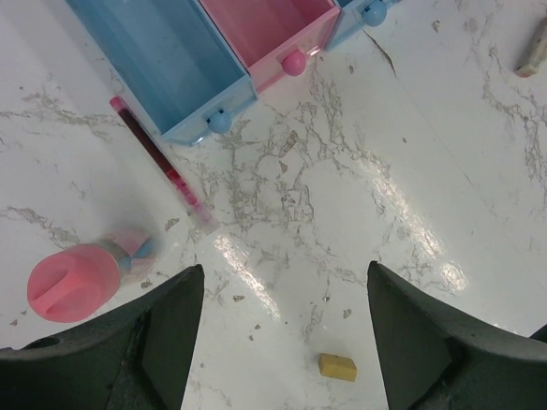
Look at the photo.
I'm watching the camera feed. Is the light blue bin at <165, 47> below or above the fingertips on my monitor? above
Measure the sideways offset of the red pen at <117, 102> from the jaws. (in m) left: 0.143
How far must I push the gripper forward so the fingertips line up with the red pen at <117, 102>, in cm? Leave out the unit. 19.8
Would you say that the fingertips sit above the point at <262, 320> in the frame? yes
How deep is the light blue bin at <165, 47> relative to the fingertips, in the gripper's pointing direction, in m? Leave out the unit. 0.233
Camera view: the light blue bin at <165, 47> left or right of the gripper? left
